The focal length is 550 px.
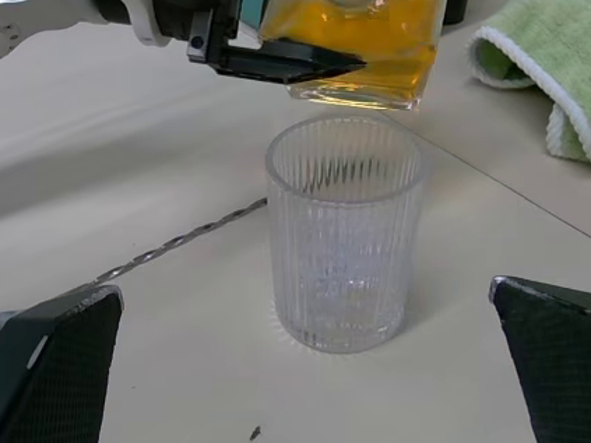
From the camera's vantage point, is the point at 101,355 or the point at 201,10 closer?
the point at 101,355

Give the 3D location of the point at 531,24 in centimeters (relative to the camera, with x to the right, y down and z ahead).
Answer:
(16.3, -13.6, 40.4)

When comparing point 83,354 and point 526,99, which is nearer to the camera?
point 83,354

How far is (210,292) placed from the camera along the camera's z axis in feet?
0.975

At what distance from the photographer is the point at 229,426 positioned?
0.236 m

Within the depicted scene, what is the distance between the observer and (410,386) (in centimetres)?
25.3

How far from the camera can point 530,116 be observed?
1.426 feet

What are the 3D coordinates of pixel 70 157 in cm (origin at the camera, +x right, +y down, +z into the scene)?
(-16.7, -4.8, 40.1)

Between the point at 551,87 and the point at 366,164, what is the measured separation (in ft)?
0.615

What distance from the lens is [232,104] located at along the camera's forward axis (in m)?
0.455

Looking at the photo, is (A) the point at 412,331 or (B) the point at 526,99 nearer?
(A) the point at 412,331

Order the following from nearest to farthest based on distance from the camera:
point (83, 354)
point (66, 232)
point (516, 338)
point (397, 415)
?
point (83, 354) → point (516, 338) → point (397, 415) → point (66, 232)

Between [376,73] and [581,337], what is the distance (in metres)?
0.235

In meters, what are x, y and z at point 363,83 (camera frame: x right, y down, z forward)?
(0.035, -0.072, 0.299)

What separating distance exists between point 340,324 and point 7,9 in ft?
0.756

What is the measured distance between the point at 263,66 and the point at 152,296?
13.5 centimetres

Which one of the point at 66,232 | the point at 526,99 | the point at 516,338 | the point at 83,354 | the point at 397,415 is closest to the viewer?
the point at 83,354

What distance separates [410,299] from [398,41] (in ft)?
0.433

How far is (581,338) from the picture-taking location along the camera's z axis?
3.11 inches

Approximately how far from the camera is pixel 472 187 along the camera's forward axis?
1.208 feet

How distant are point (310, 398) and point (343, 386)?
0.054 feet

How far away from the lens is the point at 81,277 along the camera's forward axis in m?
0.306

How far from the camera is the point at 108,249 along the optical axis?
32.4 centimetres
